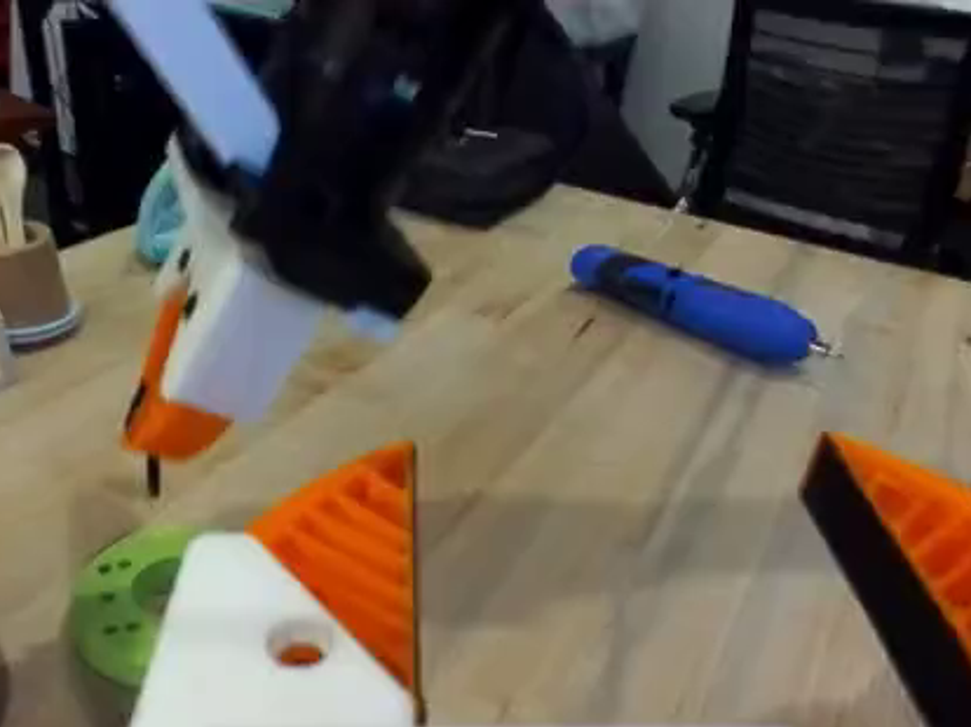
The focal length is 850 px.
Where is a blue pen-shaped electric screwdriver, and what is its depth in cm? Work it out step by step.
Location: (732, 317)
Edge pixels: (692, 333), (713, 281)
Span in pixels = sqrt((713 - 692)^2 + (333 - 281)^2) = 56 px
Actual span: about 4.3 cm
Distance from the camera = focal length * actual span / span in pixels = 850 * 4.3 / 56 = 65.3 cm
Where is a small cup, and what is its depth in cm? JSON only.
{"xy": [15, 277], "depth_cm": 56.2}
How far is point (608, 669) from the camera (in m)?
0.384
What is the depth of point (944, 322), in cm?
73.5
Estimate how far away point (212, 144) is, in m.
0.240
